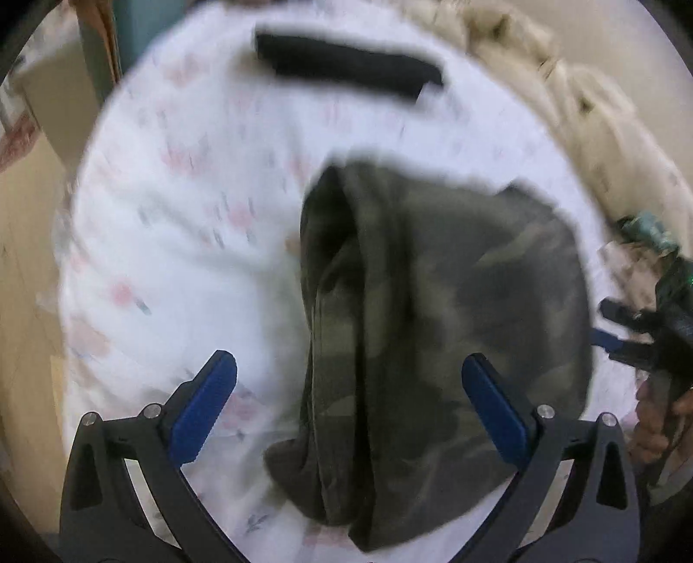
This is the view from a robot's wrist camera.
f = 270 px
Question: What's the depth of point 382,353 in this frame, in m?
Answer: 0.121 m.

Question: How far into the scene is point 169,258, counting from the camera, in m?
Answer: 0.155 m.

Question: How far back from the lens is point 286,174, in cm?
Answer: 21.0 cm.

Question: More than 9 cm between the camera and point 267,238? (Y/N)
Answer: Y.

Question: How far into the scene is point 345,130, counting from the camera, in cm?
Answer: 25.5 cm.

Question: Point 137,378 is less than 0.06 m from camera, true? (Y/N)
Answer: N.

